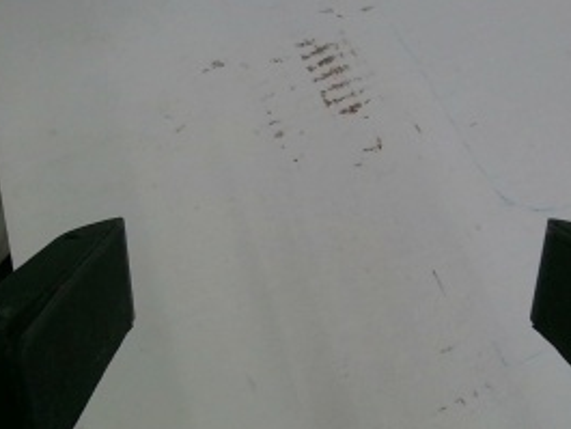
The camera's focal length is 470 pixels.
Point (207, 195) or point (285, 14), which one's closer?
=> point (207, 195)
Point (33, 227) or point (393, 54), which one's closer?
=> point (33, 227)
Point (451, 33) or point (102, 203), which one's closer?
=> point (102, 203)
